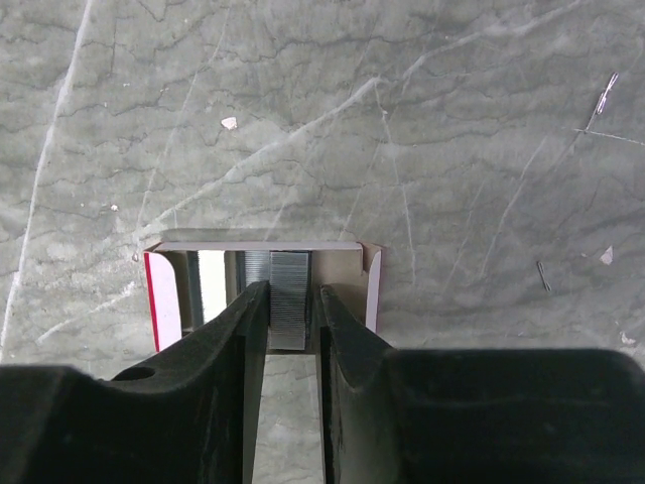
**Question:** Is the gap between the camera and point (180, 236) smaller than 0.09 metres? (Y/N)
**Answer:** N

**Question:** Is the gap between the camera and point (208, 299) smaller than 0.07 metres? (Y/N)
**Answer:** N

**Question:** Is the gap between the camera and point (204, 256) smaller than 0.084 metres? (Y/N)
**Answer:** N

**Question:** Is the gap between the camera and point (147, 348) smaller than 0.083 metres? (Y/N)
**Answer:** N

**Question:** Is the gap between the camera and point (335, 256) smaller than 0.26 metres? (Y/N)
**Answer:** Y

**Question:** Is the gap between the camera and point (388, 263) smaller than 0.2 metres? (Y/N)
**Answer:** Y

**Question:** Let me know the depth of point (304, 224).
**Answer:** approximately 0.146 metres

